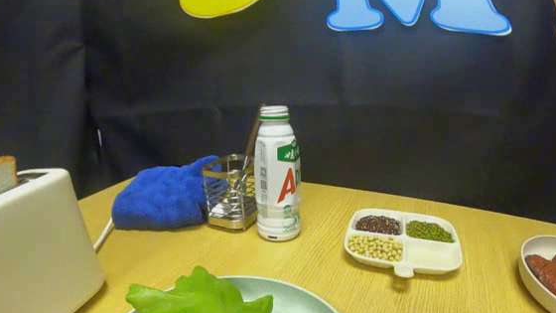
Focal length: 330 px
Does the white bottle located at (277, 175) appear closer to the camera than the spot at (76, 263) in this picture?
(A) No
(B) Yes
A
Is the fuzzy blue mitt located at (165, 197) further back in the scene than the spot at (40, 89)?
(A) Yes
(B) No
B
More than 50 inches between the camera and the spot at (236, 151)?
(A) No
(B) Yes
A
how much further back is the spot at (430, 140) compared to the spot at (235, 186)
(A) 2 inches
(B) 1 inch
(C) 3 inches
C
